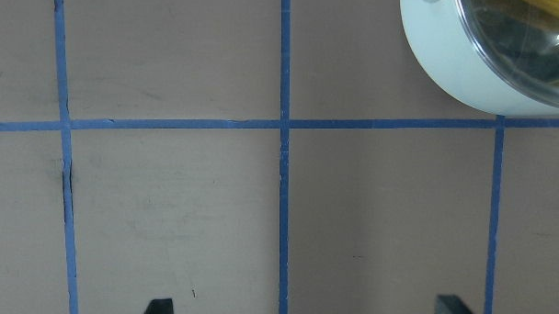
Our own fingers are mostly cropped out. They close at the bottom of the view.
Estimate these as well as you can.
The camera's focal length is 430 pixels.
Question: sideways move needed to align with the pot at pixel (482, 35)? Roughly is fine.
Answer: Close to 0.16 meters to the right.

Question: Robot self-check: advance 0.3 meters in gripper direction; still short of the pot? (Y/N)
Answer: N

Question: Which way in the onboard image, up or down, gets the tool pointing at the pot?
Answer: Up, toward the pot.

